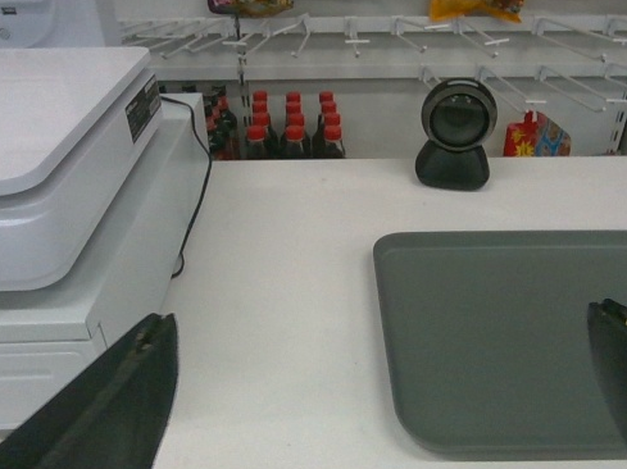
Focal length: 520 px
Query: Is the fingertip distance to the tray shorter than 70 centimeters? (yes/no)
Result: Yes.
